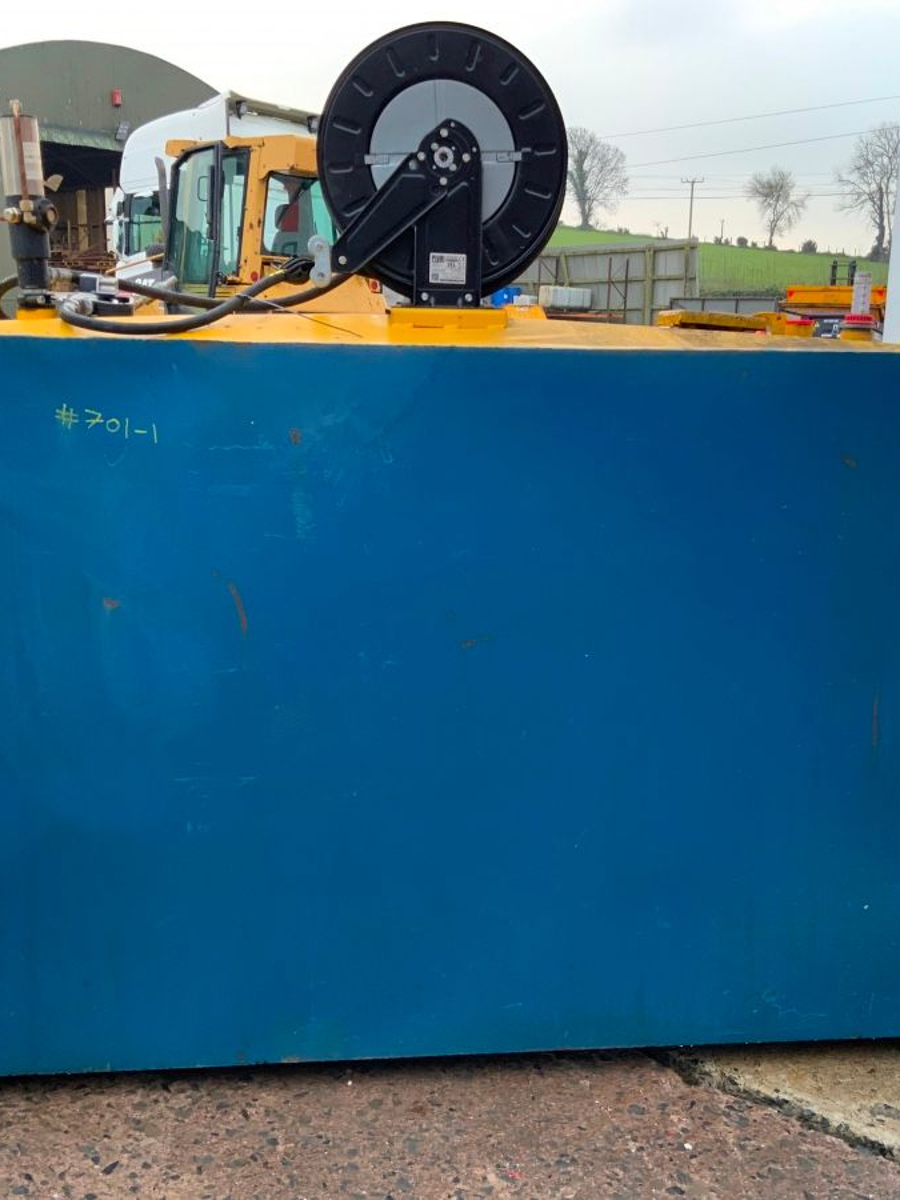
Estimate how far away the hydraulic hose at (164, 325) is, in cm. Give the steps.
Opposite edges: (58, 303), (275, 286)
True span ≈ 37.4 cm
Span in the image = √((275 − 58)² + (303 − 286)²) = 218 px
Focal length ≈ 1340 px
Distance = focal length × true span / span in the image = 1340 × 37.4 / 218 = 229.9 cm
